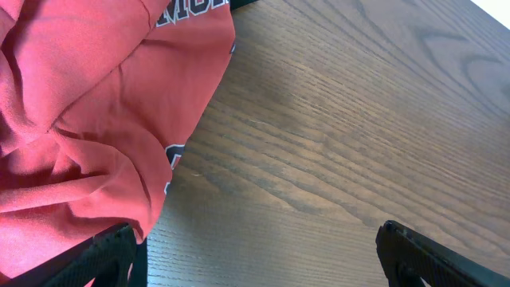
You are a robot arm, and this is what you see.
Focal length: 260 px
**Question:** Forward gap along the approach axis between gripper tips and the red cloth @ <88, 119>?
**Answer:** 6.7cm

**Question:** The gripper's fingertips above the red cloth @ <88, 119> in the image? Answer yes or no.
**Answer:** no

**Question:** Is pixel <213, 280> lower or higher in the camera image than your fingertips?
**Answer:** lower

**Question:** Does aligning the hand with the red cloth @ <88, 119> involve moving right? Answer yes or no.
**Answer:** no

